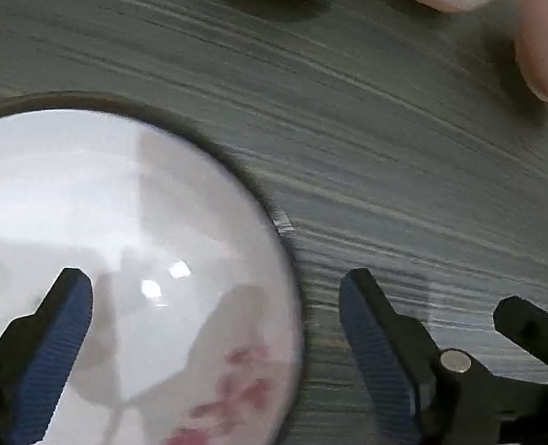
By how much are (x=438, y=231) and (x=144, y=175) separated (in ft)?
0.591

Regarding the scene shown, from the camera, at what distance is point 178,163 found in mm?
180

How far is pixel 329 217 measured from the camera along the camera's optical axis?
23.5 cm

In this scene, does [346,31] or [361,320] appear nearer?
[361,320]

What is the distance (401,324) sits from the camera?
3.74 inches

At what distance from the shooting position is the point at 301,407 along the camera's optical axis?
0.215 m

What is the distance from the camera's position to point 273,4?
243 millimetres

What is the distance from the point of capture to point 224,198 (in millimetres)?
190

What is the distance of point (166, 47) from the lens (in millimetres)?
215

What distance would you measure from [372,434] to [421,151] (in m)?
0.174

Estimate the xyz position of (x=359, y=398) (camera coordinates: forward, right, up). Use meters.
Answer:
(0.228, 0.049, -0.099)

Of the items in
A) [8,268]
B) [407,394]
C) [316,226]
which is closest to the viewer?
[407,394]

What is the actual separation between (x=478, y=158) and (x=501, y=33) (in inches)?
5.41

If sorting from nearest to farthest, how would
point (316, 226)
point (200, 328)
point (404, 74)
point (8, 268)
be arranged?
point (8, 268) → point (200, 328) → point (316, 226) → point (404, 74)

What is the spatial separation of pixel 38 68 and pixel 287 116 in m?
0.137

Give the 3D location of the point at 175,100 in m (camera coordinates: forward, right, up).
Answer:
(0.213, -0.050, 0.062)

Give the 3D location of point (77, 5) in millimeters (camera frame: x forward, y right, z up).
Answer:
(200, -106, 117)

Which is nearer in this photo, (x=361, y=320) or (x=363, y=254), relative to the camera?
(x=361, y=320)

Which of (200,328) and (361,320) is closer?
(361,320)

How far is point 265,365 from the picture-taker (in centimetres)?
20.1

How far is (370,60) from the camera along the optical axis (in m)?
0.263

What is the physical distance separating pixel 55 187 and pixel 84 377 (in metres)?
0.086

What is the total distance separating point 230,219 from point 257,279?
0.107 ft
